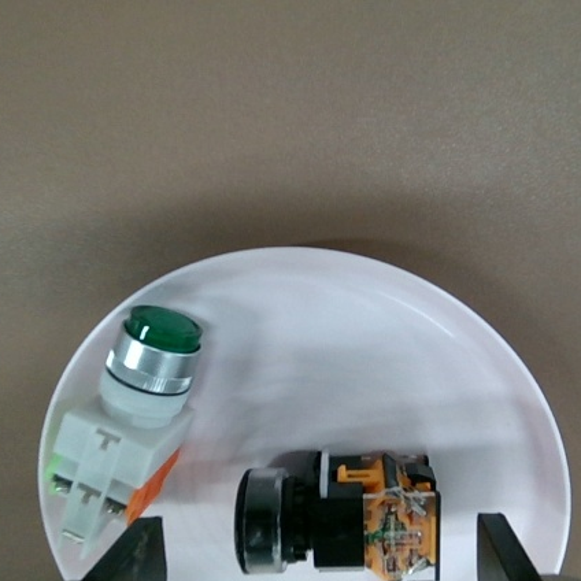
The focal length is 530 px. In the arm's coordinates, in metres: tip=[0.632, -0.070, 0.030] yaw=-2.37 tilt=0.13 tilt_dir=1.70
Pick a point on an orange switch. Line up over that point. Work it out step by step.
Orange switch: at (332, 529)
Spot straight below the gripper: (322, 513)
Gap right in the picture ≈ 0.003 m
Gap up in the picture ≈ -0.006 m
Picture right, in the arm's axes = (cos(yaw), sin(yaw)) = (cos(-2.37), sin(-2.37)) = (-0.717, -0.697)
Picture up, in the arm's axes = (-sin(yaw), cos(yaw)) = (0.697, -0.717)
Move = gap right × picture right + gap up × picture up = 0.003 × (-0.717, -0.697) + (-0.006) × (0.697, -0.717) = (-0.006, 0.002) m
New position = tip + move = (0.632, -0.070) + (-0.006, 0.002) = (0.626, -0.068) m
Distance to move = √((-0.006)² + 0.002²) = 0.006 m
Already lined up (within 0.02 m)? 0.006 < 0.02, so yes
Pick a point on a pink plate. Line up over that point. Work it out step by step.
Pink plate: at (366, 344)
Spot straight below the gripper: (322, 513)
Gap right in the picture ≈ 0.013 m
Gap up in the picture ≈ 0.050 m
Picture right, in the arm's axes = (cos(yaw), sin(yaw)) = (cos(-2.37), sin(-2.37)) = (-0.717, -0.697)
Picture up, in the arm's axes = (-sin(yaw), cos(yaw)) = (0.697, -0.717)
Move = gap right × picture right + gap up × picture up = 0.013 × (-0.717, -0.697) + 0.050 × (0.697, -0.717) = (0.026, -0.045) m
New position = tip + move = (0.632, -0.070) + (0.026, -0.045) = (0.658, -0.115) m
Distance to move = √(0.026² + (-0.045)²) = 0.052 m
Already lined up (within 0.02 m)? 0.052 ≥ 0.02, so no
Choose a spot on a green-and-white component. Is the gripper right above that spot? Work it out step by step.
Green-and-white component: at (140, 398)
Spot straight below the gripper: (322, 513)
Gap right in the picture ≈ -0.055 m
Gap up in the picture ≈ 0.040 m
Picture right, in the arm's axes = (cos(yaw), sin(yaw)) = (cos(-2.37), sin(-2.37)) = (-0.717, -0.697)
Picture up, in the arm's axes = (-sin(yaw), cos(yaw)) = (0.697, -0.717)
Move = gap right × picture right + gap up × picture up = -0.055 × (-0.717, -0.697) + 0.040 × (0.697, -0.717) = (0.067, 0.010) m
New position = tip + move = (0.632, -0.070) + (0.067, 0.010) = (0.699, -0.060) m
Distance to move = √(0.067² + 0.010²) = 0.068 m
Lined up (within 0.02 m)? 0.068 ≥ 0.02, so no
